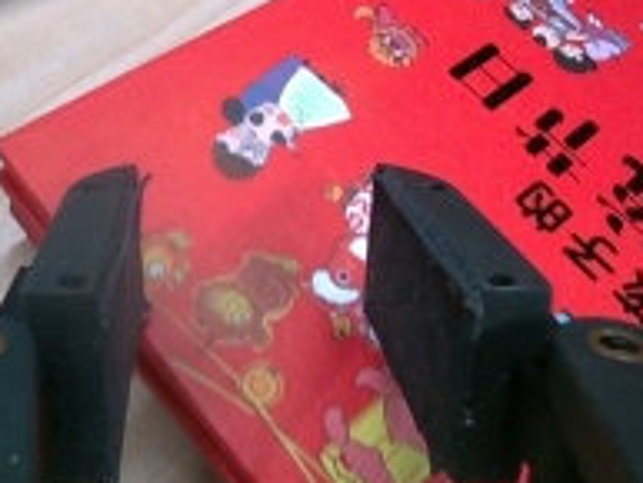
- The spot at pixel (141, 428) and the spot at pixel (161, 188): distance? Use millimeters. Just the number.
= 49
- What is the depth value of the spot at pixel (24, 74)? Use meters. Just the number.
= 0.155
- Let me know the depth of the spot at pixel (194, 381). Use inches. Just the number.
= 3.6
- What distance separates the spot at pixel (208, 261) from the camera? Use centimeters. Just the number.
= 10.0
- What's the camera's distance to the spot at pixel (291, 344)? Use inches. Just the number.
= 3.9
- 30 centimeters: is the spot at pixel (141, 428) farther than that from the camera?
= nope
